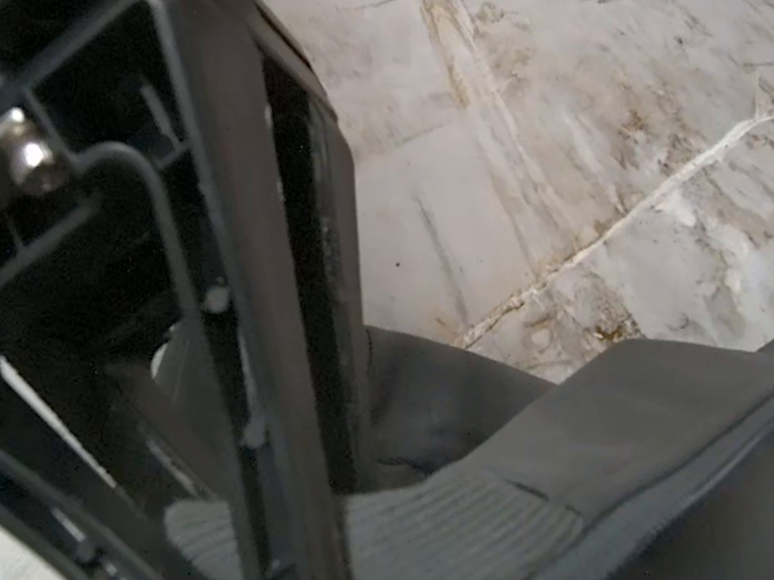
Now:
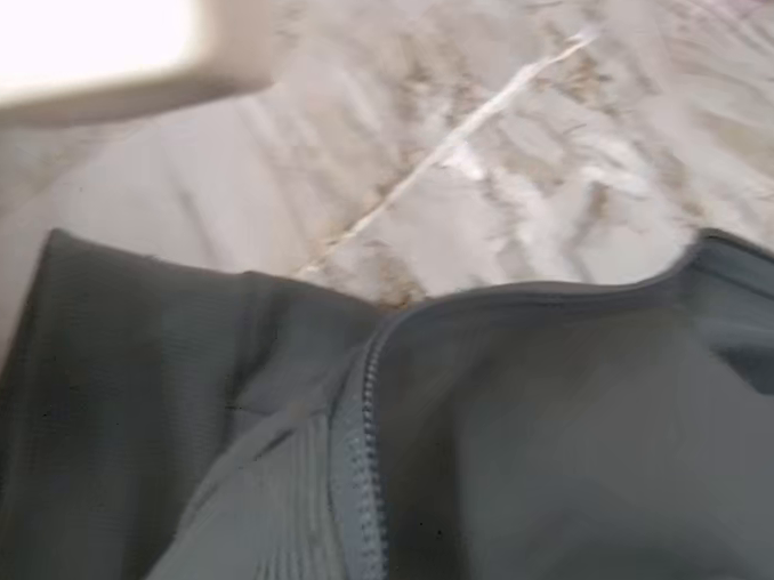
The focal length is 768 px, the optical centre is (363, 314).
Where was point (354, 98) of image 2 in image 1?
[576, 140]
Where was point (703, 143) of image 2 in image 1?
out of view
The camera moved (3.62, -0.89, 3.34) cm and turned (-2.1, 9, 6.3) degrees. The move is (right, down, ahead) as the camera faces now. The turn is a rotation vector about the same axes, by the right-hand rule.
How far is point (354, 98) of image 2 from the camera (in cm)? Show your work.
Match in image 1: (576, 140)
Lens distortion: small, but non-square pixels can throw off triangulation
Depth: about 32.3 cm
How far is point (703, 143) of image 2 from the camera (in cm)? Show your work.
Match in image 1: out of view, so can't triangulate
Depth: about 37.4 cm
